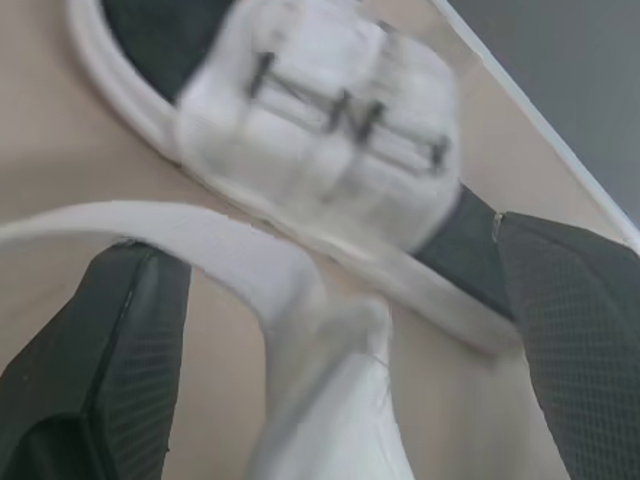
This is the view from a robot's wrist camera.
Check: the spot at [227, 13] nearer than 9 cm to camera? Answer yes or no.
no
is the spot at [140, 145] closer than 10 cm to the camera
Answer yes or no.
no
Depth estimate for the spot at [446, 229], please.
~26.4 cm
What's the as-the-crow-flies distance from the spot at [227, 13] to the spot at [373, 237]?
~10.4 cm
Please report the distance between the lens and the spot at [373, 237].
~22.8 cm
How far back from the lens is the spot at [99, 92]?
~18.6 cm
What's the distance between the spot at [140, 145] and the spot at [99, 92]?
~2.3 cm
